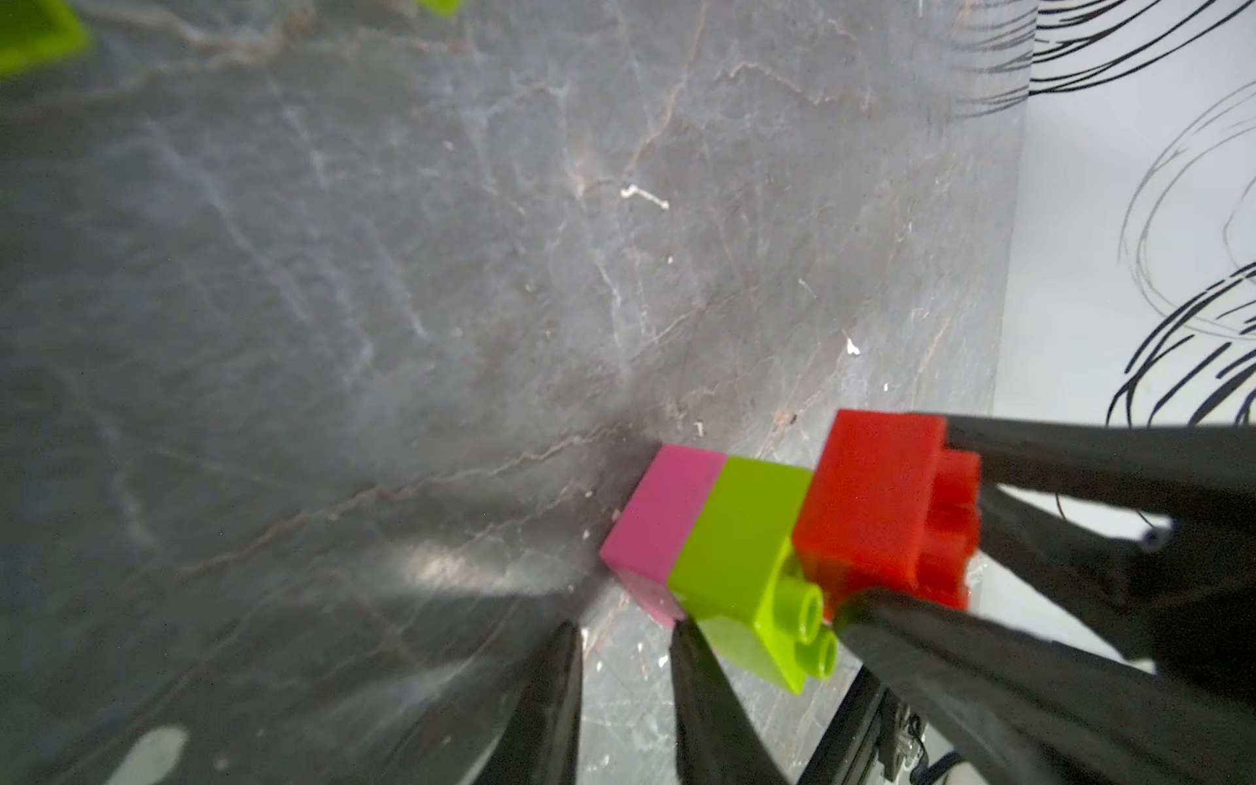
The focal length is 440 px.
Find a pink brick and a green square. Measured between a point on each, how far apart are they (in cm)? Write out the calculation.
Pink brick: at (647, 538), depth ≈ 9.8 cm
Green square: at (739, 584), depth ≈ 8.1 cm
Difference in the image plane ≈ 1.6 cm
Depth difference = 9.8 - 8.1 = 1.7 cm
Straight-line distance = √(difference in the image plane² + depth difference²) = √(1.6² + 1.7²) = 2.3 cm
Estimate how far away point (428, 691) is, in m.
0.078
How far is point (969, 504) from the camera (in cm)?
8.1
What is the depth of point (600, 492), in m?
0.101
